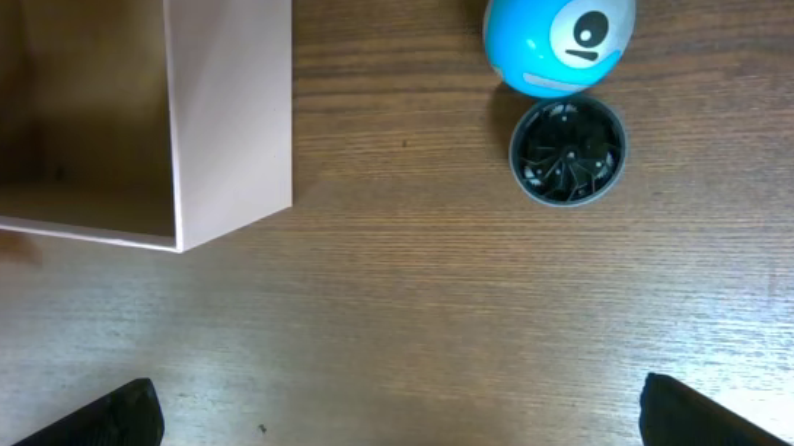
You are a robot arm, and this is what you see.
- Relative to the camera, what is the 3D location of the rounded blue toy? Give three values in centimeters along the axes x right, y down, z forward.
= (6.4, -7.7, 17.6)
